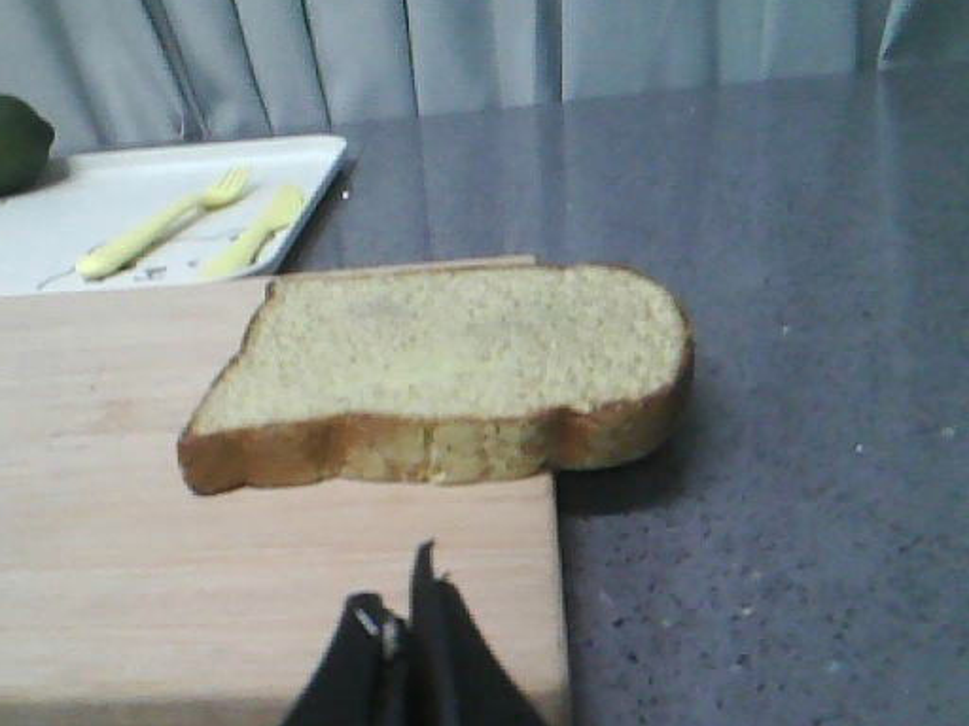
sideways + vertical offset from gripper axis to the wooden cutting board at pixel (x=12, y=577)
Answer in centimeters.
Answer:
left by 10.0 centimeters and down by 5.4 centimeters
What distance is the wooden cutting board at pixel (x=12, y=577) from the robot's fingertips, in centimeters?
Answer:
15.8 centimeters
